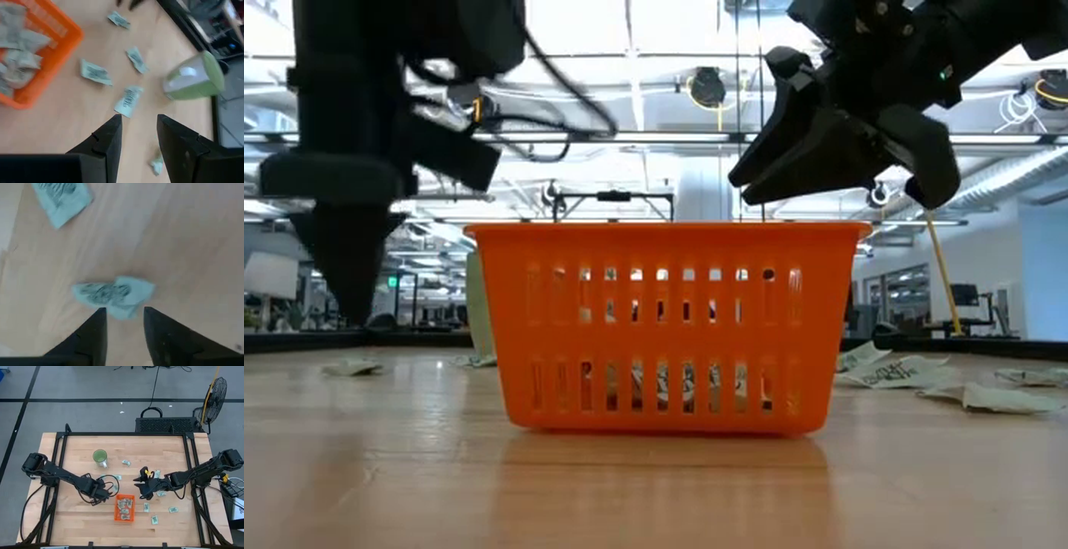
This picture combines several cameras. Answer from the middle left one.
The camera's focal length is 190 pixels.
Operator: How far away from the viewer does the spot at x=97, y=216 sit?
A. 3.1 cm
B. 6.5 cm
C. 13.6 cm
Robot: C. 13.6 cm
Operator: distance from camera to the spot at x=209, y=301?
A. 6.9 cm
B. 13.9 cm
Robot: B. 13.9 cm
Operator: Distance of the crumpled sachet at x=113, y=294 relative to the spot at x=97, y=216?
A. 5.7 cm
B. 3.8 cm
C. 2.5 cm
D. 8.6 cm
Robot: A. 5.7 cm
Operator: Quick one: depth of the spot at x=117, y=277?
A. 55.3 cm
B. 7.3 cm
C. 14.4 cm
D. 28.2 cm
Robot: C. 14.4 cm
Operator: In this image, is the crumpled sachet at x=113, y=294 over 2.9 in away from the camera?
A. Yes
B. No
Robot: A. Yes
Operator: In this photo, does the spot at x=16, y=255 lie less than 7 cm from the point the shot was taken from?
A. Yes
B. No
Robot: B. No
